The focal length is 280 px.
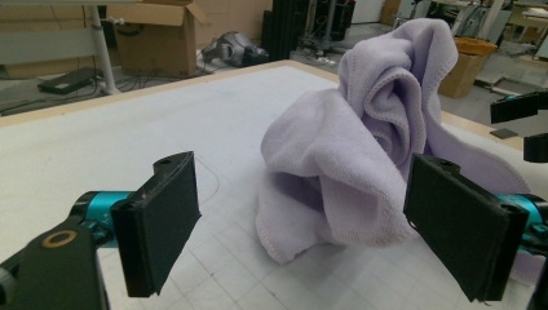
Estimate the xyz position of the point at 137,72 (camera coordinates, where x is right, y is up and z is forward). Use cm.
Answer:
(-107.0, 64.3, 218.7)

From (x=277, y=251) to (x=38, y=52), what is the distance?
6.198 ft

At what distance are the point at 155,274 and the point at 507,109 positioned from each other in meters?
0.360

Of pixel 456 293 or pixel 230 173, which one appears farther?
pixel 230 173

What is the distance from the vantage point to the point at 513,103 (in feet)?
0.940

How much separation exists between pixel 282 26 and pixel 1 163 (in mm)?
1262

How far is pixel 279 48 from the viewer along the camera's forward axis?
1373mm

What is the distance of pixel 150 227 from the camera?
6.8cm

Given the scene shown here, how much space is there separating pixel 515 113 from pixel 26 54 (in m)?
2.004

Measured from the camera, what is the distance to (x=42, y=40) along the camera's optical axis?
4.775 feet

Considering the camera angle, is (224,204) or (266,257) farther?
(224,204)

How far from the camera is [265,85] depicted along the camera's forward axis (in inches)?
18.37

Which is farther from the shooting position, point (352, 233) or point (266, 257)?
point (266, 257)

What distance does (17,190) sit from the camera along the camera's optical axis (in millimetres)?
221

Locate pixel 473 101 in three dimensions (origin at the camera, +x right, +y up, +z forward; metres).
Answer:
(1.706, 0.459, 2.382)

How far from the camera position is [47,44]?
1.480 metres

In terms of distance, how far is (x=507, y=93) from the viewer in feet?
8.539
